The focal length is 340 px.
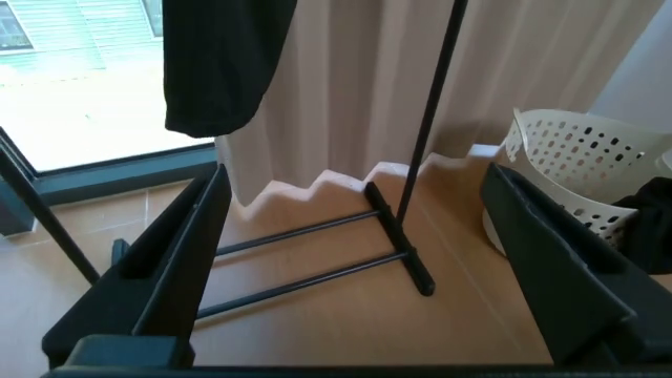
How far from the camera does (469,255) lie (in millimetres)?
945

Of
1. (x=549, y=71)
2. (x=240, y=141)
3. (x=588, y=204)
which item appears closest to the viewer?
(x=588, y=204)

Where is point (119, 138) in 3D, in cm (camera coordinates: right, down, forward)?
(-63.9, -15.2, 102.8)

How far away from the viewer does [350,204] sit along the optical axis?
3.464 feet

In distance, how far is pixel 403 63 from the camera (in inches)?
35.72

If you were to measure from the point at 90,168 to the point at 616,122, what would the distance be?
1.51m

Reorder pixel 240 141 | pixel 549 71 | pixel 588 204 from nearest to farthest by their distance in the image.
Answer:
pixel 588 204
pixel 240 141
pixel 549 71

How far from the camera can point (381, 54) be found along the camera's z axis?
2.737 ft

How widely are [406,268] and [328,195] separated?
33.0cm

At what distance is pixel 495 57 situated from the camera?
36.84 inches

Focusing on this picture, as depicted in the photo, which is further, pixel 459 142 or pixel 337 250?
pixel 459 142

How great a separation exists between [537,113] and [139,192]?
118.1 centimetres

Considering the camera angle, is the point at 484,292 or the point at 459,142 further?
the point at 459,142

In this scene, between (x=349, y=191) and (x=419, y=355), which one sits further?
(x=349, y=191)

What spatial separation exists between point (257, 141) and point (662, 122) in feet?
4.18

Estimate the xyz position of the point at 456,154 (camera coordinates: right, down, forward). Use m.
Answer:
(0.435, -0.118, 1.193)

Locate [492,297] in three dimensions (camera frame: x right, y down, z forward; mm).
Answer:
(407, 275, 857)

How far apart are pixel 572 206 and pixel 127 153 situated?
120.5 cm

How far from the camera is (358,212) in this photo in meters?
1.03

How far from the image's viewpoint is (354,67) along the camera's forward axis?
2.785ft

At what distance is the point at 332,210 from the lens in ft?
3.39

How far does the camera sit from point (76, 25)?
805 millimetres

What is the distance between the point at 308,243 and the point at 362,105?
0.40m
